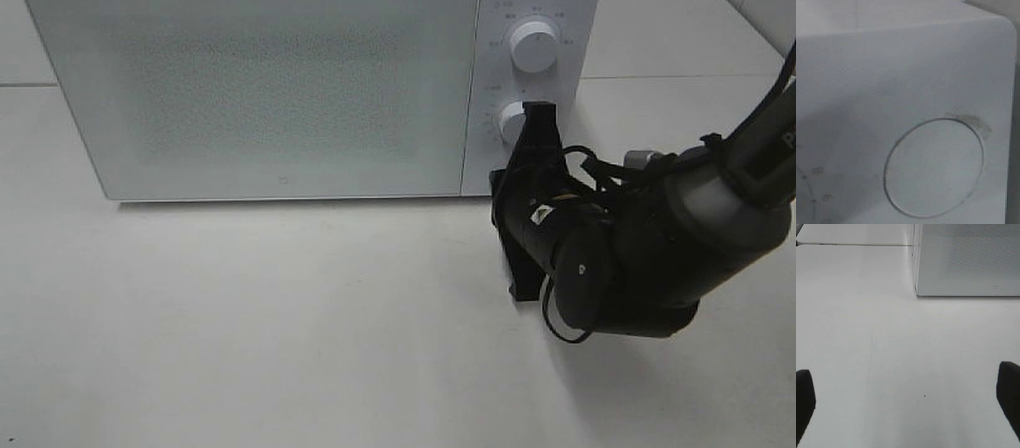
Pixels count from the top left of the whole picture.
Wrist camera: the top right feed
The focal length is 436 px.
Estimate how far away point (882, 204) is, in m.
0.14
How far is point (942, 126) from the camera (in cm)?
13.4
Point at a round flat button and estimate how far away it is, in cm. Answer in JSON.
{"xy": [933, 167], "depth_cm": 13.9}
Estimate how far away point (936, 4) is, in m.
0.15
